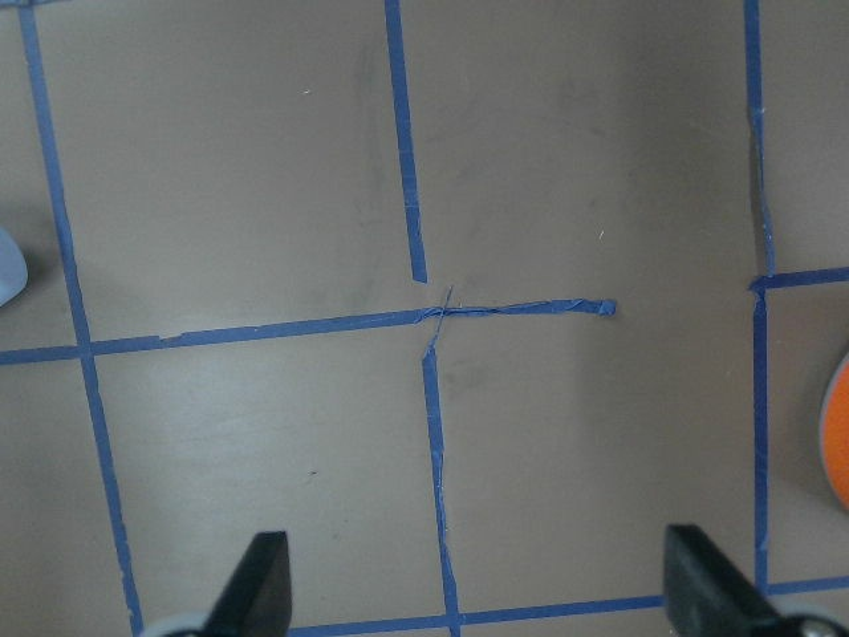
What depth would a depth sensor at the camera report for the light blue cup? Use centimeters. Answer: 39.8 cm.
